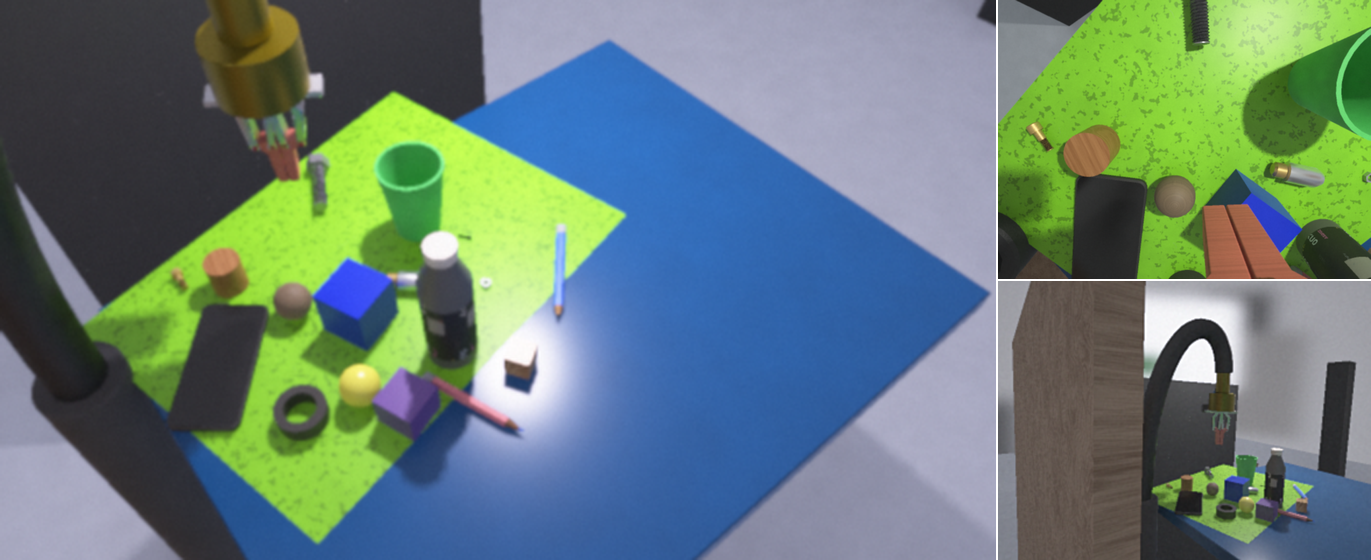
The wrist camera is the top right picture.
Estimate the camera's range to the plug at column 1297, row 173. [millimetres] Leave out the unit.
238
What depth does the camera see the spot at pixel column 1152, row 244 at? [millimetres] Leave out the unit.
275
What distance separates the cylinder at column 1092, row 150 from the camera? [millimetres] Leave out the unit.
209
